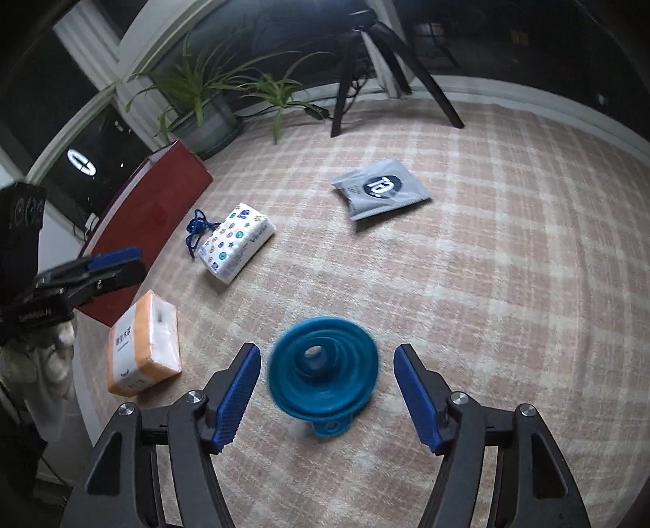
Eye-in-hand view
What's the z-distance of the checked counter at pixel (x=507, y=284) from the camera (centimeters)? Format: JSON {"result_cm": 14.2}
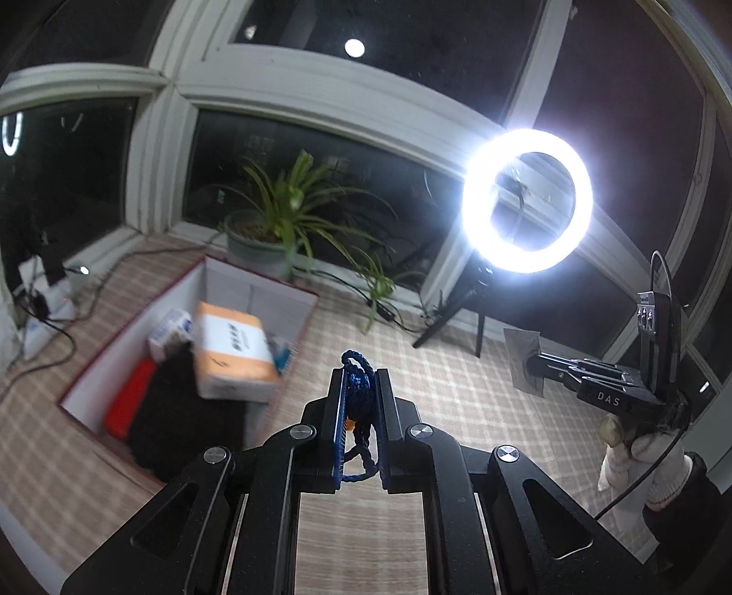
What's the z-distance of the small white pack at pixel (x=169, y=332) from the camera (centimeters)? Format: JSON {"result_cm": 29.4}
